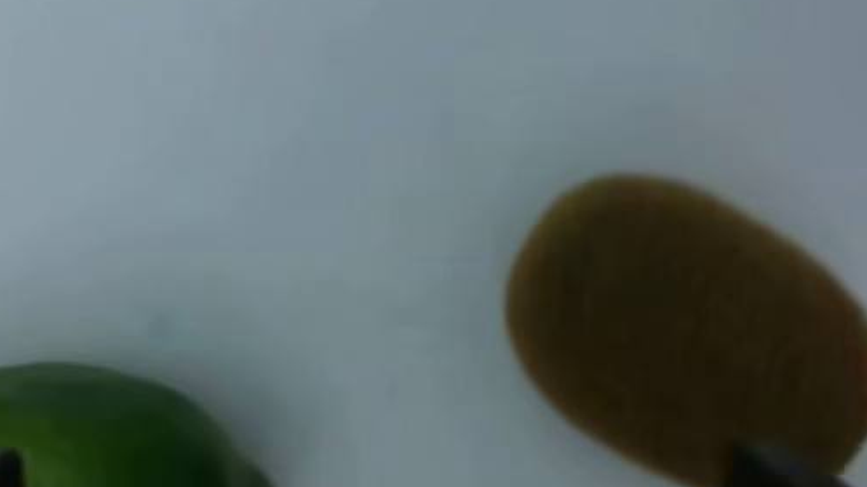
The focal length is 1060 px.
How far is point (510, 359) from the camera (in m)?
0.250
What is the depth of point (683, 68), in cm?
24.4
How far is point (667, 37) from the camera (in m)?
0.242
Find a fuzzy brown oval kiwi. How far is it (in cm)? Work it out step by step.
Pixel: (674, 324)
Edges: (527, 239), (863, 441)
Span in pixels = √((863 − 527)² + (441 − 239)²) = 392 px
True span ≈ 8.3 cm
Depth = focal length × true span / span in pixels = 1060 × 8.3 / 392 = 22.4 cm
